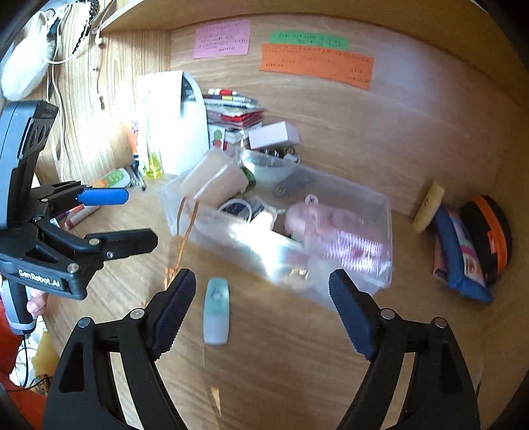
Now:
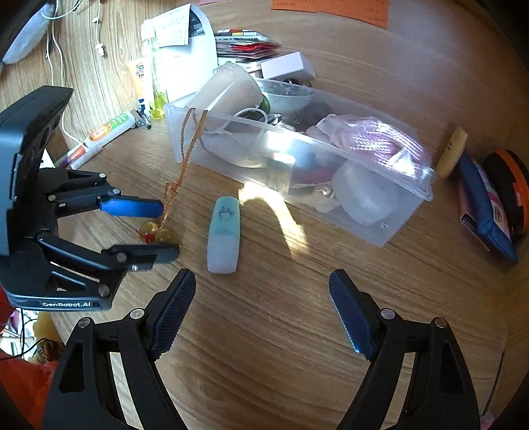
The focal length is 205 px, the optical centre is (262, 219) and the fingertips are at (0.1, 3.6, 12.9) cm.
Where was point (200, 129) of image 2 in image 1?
[193, 220]
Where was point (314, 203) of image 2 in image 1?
[291, 284]
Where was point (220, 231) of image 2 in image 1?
[213, 311]
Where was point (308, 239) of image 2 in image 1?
[286, 314]
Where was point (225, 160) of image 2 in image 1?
[215, 243]
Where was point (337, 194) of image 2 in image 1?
[311, 277]
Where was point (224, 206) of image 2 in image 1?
[215, 287]
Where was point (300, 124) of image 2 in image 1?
[283, 195]
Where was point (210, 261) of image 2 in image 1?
[205, 335]
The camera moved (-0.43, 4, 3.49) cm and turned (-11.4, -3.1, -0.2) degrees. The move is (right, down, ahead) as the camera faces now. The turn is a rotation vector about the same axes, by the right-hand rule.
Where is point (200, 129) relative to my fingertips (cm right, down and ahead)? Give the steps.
In image 1: (193, 220)
Lens distortion: too large to triangulate
Estimated depth: about 16.6 cm
Right of the camera: about -5.6 cm
Down from the camera: about -8.2 cm
Offset = (right, down, depth) - fingertips = (-5.6, -8.2, 16.6) - (0.1, 3.6, 12.9) = (-5.7, -11.8, 3.7) cm
Would closing now pinch that exact spot? no
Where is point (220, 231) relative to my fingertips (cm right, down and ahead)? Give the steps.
In image 1: (213, 311)
Lens distortion: too large to triangulate
Estimated depth: about 15.4 cm
Right of the camera = (x - centre x) * depth / focal length = (220 - 262) * 15.4 / 205 = -3.2 cm
Down from the camera = (y - centre y) * depth / focal length = (231 - 219) * 15.4 / 205 = 0.9 cm
Offset = (right, down, depth) - fingertips = (-3.2, 0.9, 15.4) - (0.1, 3.6, 12.9) = (-3.3, -2.7, 2.5) cm
Would closing now pinch that exact spot? no
